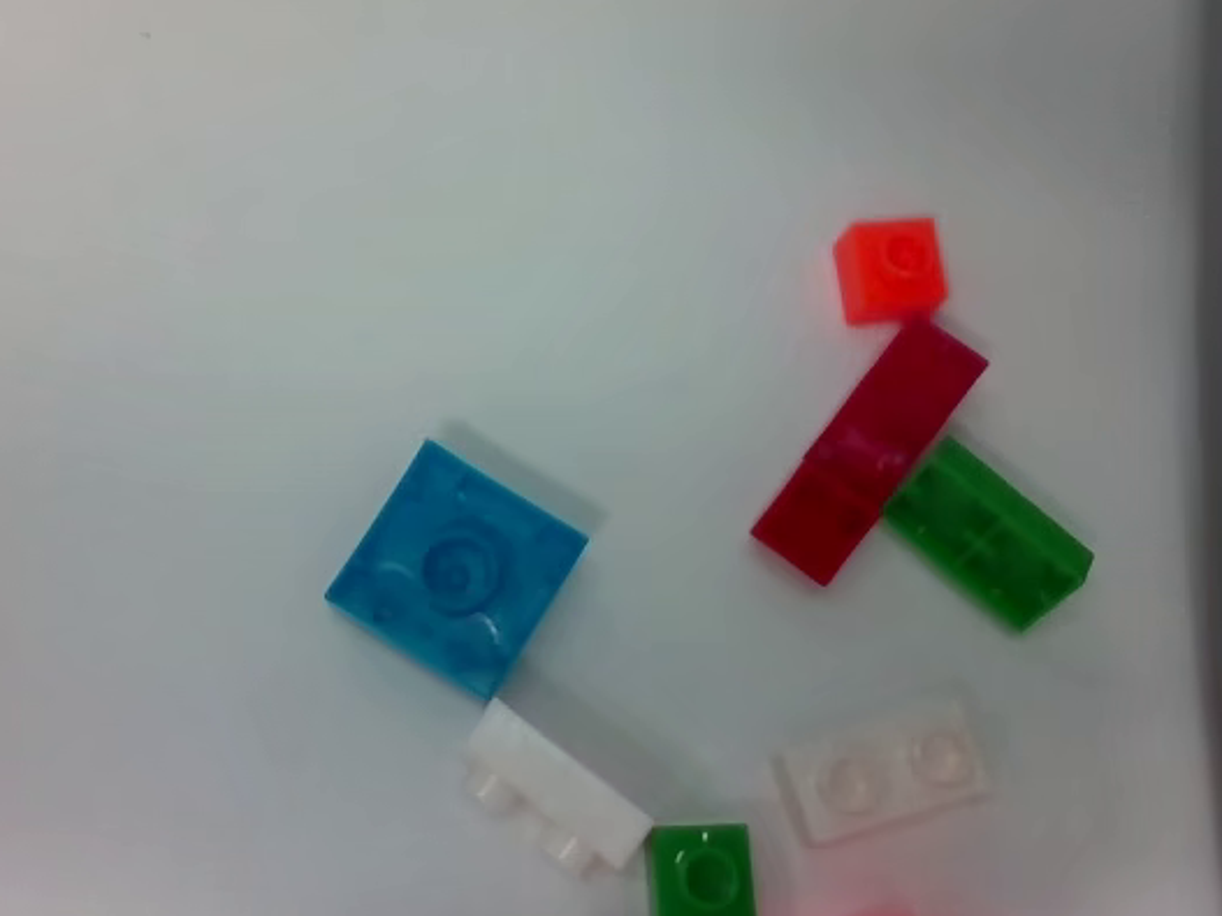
the green block @ (958, 513) span across ... 1.8 cm.
approx. length of the green block @ (958, 513) ... 3.1 cm.
the green block @ (958, 513) depth ... 24.2 cm.
